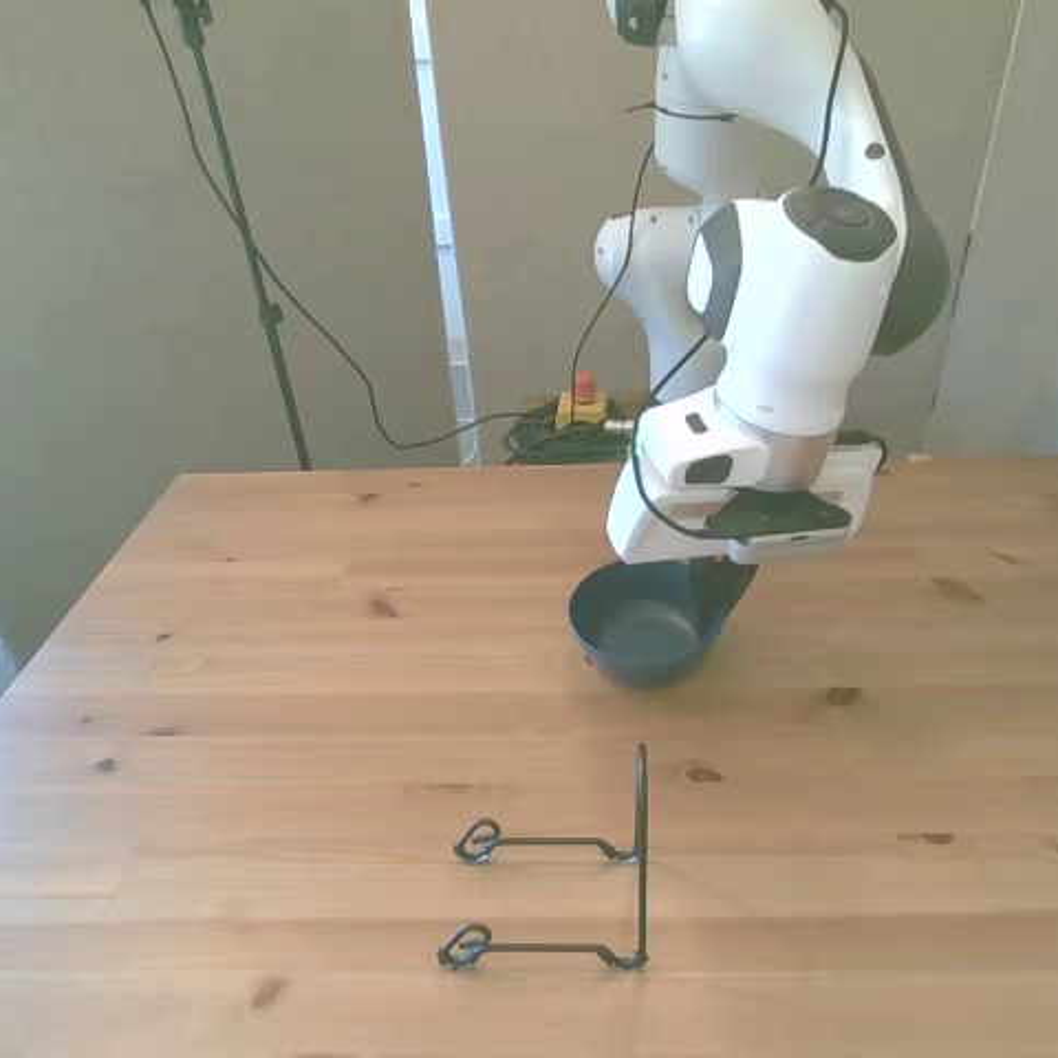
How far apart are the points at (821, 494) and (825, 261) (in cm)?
19.8
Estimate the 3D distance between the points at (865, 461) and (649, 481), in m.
0.170
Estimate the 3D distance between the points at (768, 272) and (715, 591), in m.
0.265
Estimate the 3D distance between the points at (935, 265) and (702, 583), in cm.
27.5
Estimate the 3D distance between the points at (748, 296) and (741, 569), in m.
0.228
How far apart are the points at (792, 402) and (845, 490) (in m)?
0.127
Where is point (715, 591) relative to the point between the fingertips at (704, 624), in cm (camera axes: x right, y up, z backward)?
0.2, 3.1, 4.2
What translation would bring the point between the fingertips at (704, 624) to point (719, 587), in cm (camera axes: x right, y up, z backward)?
0.5, 3.4, 4.4
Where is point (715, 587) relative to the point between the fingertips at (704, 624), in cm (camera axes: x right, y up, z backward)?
0.1, 3.4, 4.5
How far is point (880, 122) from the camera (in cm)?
63.7
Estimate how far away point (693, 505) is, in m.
0.602
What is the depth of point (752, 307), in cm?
51.8
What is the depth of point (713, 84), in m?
0.679
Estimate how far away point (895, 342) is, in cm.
60.5
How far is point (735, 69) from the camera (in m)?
0.658
